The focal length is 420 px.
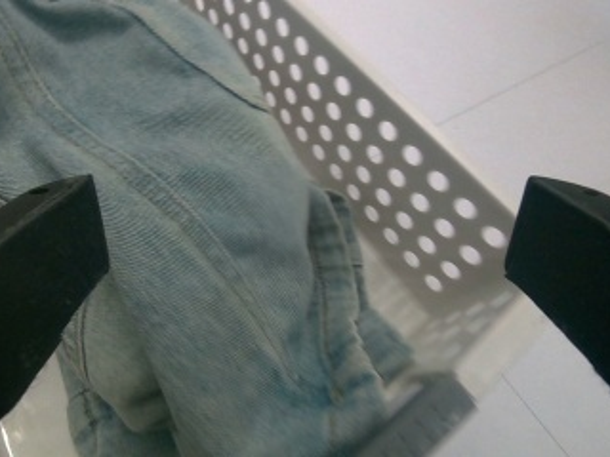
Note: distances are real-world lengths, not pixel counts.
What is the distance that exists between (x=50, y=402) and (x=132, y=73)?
0.146 meters

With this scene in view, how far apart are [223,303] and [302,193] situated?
0.225 ft

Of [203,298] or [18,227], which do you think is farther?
[203,298]

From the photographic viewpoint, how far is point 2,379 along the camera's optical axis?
0.193 feet

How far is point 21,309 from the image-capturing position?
0.204 ft

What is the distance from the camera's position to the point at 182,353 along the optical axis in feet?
0.366

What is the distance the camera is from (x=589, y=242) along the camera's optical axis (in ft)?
0.241

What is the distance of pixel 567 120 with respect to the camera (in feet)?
1.002

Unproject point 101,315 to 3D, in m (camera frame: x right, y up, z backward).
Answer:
(-0.067, -0.029, -0.132)

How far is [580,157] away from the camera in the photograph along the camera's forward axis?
0.954 feet

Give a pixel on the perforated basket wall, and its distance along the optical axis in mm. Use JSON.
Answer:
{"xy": [387, 181], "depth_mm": 194}

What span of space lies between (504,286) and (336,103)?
10.7 cm

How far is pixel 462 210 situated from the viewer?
168 mm

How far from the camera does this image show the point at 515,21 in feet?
1.155

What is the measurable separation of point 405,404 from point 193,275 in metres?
0.072

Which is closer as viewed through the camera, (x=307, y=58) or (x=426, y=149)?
(x=426, y=149)

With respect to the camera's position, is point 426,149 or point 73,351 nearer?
point 73,351

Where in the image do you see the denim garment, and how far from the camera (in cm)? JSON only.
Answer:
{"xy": [199, 237], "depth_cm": 13.5}

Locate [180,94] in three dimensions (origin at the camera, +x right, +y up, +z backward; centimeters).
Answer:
(-5.2, 5.6, -16.7)
